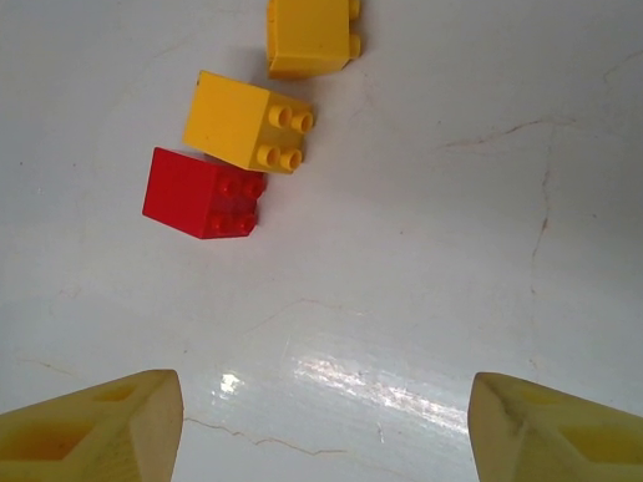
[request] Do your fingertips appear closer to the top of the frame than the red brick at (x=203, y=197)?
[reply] no
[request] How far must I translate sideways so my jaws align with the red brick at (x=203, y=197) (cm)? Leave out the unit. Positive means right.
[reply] -5.0
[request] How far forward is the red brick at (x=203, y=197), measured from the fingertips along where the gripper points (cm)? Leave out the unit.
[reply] 11.5
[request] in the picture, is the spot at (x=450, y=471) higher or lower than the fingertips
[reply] lower
